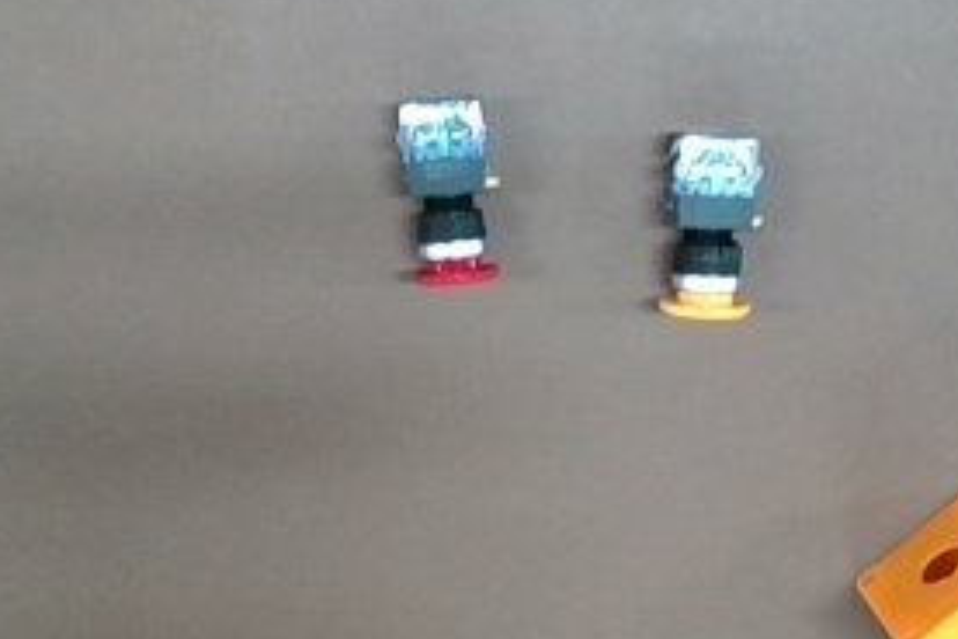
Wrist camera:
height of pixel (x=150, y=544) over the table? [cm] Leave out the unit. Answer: 0.0
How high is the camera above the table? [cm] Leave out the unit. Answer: 57.3
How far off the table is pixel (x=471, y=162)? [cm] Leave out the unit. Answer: 2.4
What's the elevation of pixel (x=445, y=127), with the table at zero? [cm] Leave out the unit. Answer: 2.2
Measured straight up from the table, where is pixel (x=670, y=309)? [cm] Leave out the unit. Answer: 1.8
